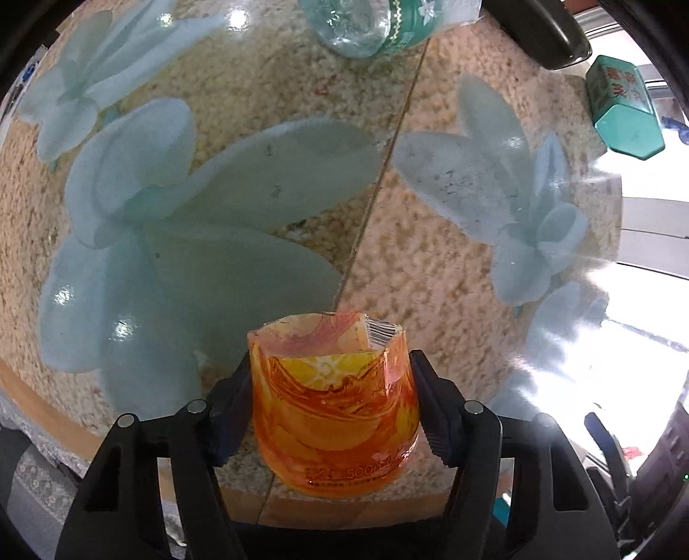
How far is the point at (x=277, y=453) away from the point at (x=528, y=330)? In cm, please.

18.3 centimetres

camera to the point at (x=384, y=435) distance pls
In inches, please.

2.8 inches

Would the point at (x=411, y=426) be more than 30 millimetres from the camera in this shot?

yes

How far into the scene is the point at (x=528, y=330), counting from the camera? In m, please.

0.157 metres

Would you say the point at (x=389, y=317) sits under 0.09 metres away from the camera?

no

